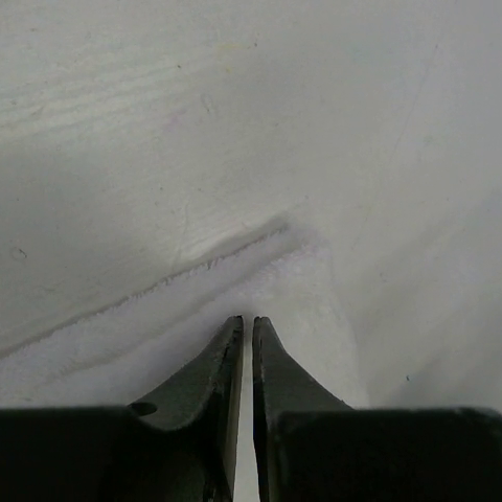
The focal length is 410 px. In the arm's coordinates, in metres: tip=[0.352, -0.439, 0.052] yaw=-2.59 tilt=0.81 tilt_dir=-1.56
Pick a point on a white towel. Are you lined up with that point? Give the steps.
White towel: pixel (109, 358)
Spot straight below the gripper: (214, 297)
Error right in the image ≈ -0.045 m
Error up in the image ≈ -0.019 m
Image right, in the arm's axes = (cos(yaw), sin(yaw)) = (cos(-2.59), sin(-2.59)) = (-0.852, -0.524)
Image up, in the arm's axes = (-sin(yaw), cos(yaw)) = (0.524, -0.852)
Move = error right * image right + error up * image up = -0.045 * (-0.852, -0.524) + (-0.019) * (0.524, -0.852) = (0.028, 0.040) m
Goal = tip + move = (0.352, -0.439) + (0.028, 0.040) = (0.380, -0.399) m
Length of the move = sqrt(0.028^2 + 0.040^2) = 0.049 m
Lined up (within 0.02 m)? 0.049 >= 0.02, so no
